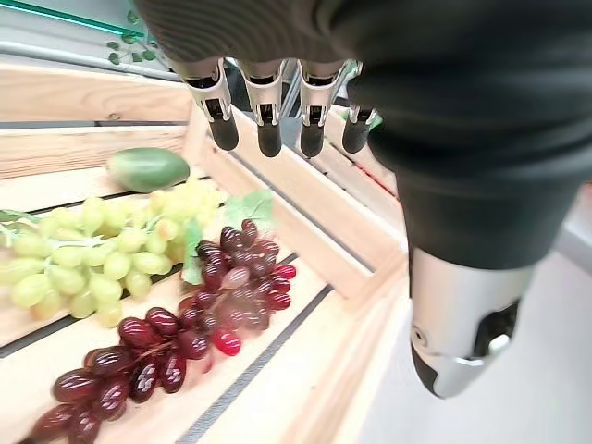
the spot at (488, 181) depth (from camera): 0.054 meters
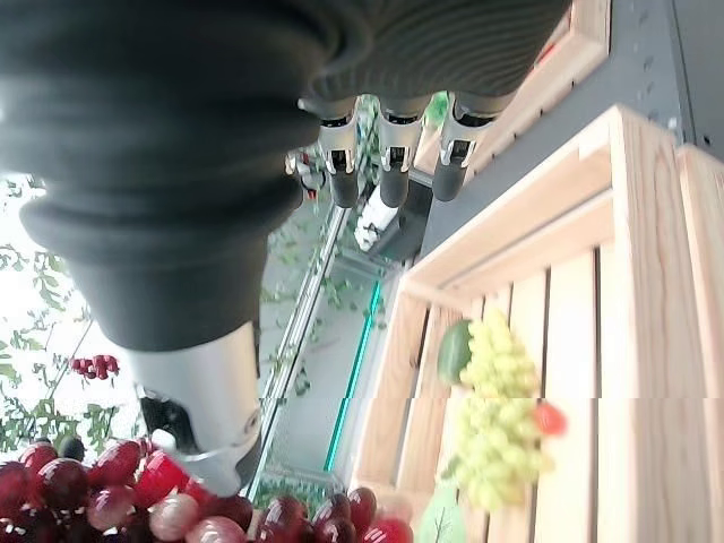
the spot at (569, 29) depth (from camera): 0.463 meters
